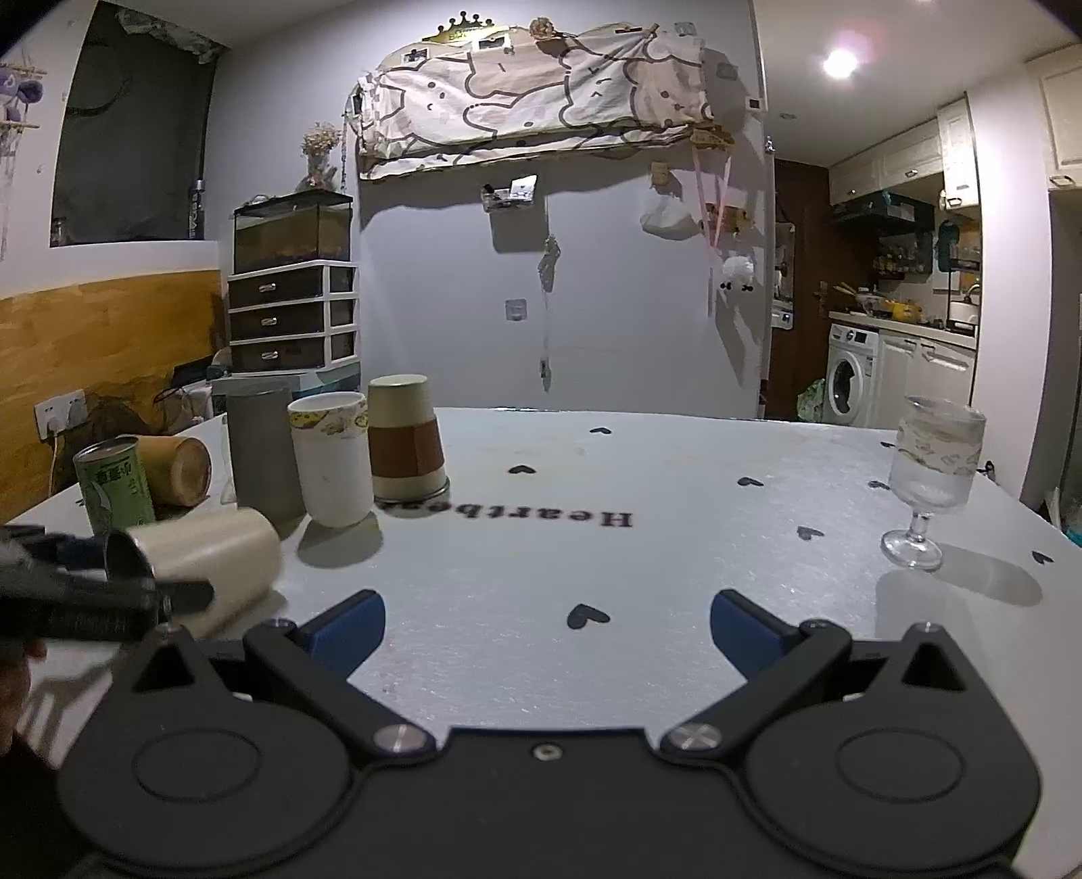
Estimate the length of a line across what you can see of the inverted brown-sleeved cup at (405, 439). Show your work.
Real size ≈ 11.5 cm
Edges: (399, 374), (412, 501)
Size in the image = √((412 − 399)² + (501 − 374)²) = 128 px
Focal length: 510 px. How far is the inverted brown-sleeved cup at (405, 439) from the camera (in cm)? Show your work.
Depth = focal length × real size ÷ size in the image = 510 × 11.5 ÷ 128 = 45.8 cm
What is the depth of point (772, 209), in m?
1.128
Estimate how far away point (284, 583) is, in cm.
30.8
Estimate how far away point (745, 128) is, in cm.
103.3
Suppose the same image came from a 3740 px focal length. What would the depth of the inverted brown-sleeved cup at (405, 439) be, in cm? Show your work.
Depth = focal length × real size ÷ size in the image = 3740 × 11.5 ÷ 128 = 336.0 cm
